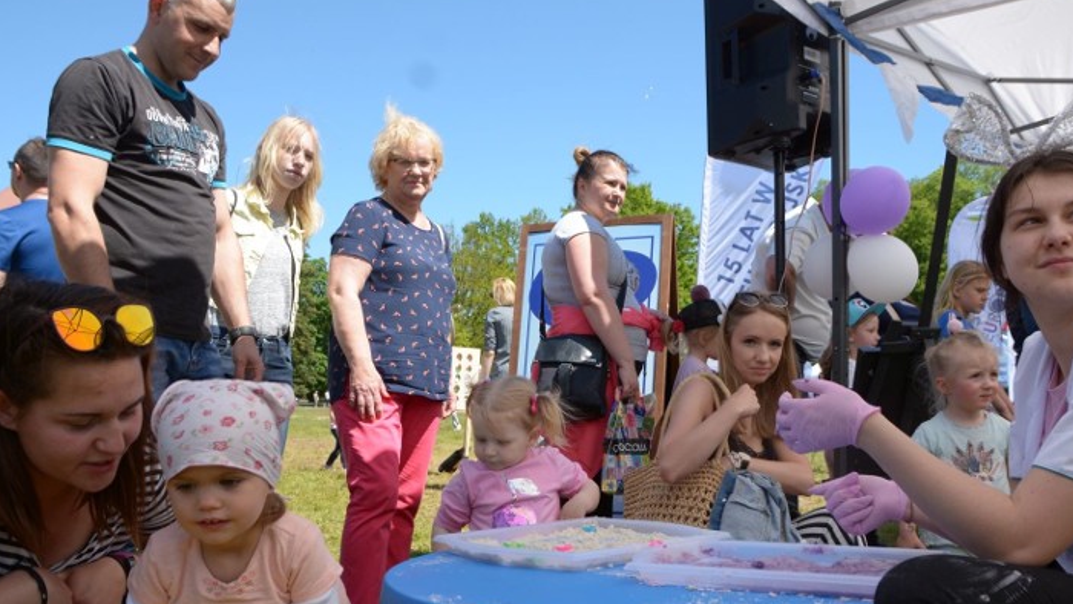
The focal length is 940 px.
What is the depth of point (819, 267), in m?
4.625
